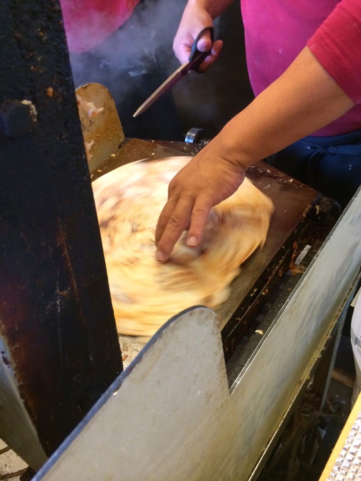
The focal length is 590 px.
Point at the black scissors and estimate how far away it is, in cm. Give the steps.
Location: (180, 72)
Edge pixels: (137, 116), (214, 29)
Span in pixels = √((214 - 137)² + (116 - 29)²) = 116 px
Actual span ≈ 18.0 cm
Distance = focal length · actual span / span in pixels = 590 · 18.0 / 116 = 91.6 cm
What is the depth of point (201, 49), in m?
0.932
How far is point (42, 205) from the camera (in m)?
0.446
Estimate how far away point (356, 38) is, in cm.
62.3
